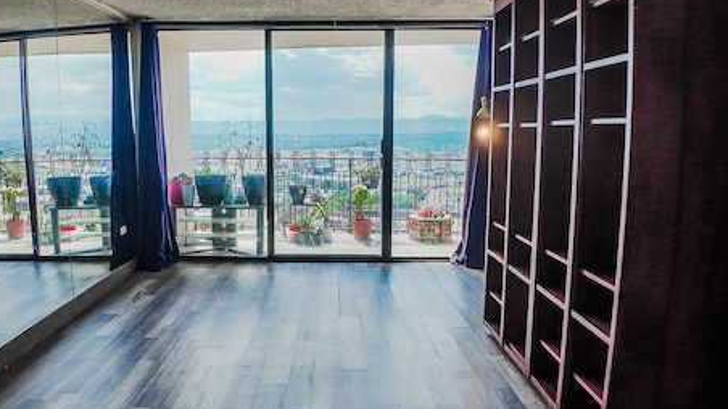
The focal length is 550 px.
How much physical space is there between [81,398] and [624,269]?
271cm

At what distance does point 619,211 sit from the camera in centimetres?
269

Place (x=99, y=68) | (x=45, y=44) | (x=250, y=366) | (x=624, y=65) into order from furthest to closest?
(x=99, y=68) > (x=45, y=44) > (x=250, y=366) > (x=624, y=65)

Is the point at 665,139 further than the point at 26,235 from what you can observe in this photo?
No

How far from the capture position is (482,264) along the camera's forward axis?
19.3ft

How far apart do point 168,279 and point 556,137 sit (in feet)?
12.5

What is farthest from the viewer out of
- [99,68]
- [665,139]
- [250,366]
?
[99,68]

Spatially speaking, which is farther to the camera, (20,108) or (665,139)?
(20,108)

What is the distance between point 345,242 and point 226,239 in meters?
1.39

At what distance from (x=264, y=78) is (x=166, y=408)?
13.0 feet

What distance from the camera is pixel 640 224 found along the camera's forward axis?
7.23 feet

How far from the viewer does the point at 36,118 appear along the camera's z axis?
12.5 feet

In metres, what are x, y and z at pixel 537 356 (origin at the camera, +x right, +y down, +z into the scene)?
(0.96, 0.86, 3.16)

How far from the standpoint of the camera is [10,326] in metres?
3.30

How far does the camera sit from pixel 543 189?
3.10m

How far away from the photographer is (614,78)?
2.68 m

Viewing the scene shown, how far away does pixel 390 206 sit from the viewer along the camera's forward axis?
6046 mm

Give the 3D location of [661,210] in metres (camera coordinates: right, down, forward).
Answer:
(1.13, 0.02, 2.21)

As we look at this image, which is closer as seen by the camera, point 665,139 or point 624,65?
point 665,139

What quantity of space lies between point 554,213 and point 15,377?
10.6 feet

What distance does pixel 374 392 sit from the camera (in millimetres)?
3016

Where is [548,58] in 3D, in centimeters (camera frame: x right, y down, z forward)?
(97, -77, 304)

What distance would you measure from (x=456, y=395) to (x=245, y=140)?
395 cm
